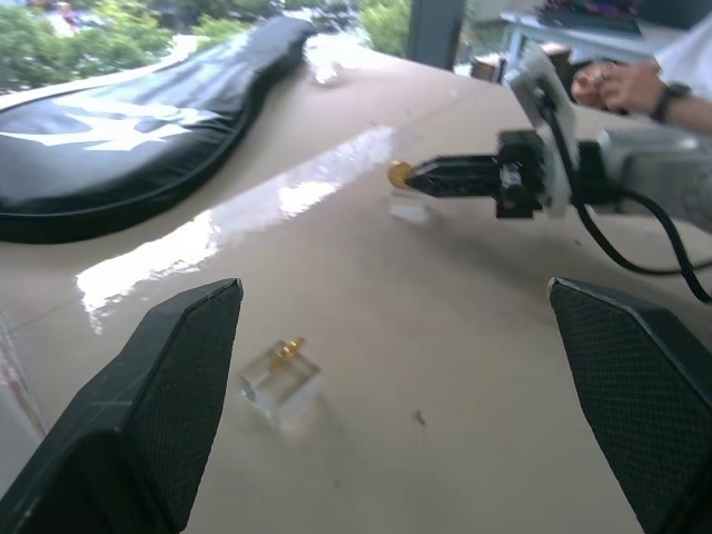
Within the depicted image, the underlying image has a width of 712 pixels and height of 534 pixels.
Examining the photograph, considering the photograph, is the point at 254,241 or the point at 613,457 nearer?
the point at 613,457

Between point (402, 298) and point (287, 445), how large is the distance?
0.430ft

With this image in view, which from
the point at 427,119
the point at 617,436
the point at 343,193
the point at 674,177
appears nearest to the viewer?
the point at 617,436

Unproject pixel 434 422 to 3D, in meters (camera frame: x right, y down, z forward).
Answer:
(0.040, 0.080, 0.225)

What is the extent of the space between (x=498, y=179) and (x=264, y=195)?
0.203 meters

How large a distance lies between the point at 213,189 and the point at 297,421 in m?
0.252

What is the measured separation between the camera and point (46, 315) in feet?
0.878

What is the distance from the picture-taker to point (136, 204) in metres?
0.346

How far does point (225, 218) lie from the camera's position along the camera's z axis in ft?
1.187

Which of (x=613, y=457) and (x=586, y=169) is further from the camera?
(x=586, y=169)

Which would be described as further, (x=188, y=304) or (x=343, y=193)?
(x=343, y=193)

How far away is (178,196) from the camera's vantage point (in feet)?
1.235

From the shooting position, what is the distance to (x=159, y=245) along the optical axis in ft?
1.079

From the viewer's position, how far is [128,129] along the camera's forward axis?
421mm

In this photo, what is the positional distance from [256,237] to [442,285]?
149mm

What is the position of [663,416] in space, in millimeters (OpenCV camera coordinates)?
(46, 22, 65)

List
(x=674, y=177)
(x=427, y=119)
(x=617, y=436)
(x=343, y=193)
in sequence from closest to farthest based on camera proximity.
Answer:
(x=617, y=436)
(x=674, y=177)
(x=343, y=193)
(x=427, y=119)

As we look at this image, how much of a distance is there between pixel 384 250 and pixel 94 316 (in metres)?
0.205

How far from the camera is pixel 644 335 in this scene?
70 millimetres

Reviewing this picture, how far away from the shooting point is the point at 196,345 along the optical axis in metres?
0.074

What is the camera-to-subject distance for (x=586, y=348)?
87 mm

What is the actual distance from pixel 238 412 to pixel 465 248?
0.215m

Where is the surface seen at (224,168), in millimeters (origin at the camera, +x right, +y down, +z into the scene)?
(-132, -99, 431)
